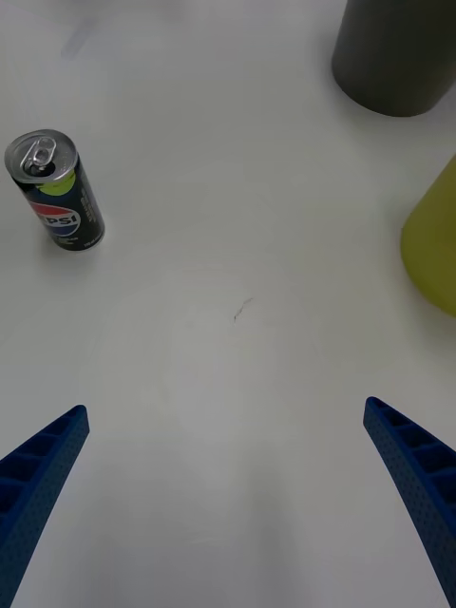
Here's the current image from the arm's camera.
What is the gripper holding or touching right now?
Nothing, it's empty.
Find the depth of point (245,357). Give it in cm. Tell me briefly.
That's 34.0 cm.
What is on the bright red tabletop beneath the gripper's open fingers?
The surface is white or light grey, not red.
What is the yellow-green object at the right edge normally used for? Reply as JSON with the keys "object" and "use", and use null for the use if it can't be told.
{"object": "yellow-green rounded object, partly out of view", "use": null}
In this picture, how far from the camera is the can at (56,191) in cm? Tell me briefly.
27.8 cm or so.
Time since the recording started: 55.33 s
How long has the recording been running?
The recording has been running for 55.33 s.
